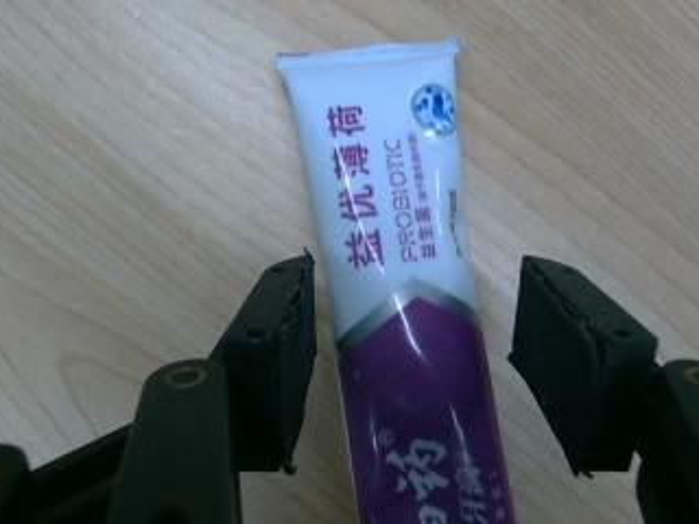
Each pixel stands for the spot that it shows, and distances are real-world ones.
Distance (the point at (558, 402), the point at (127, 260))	10.3cm.
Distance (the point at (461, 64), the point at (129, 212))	9.5cm.
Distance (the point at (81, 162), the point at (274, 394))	8.9cm.
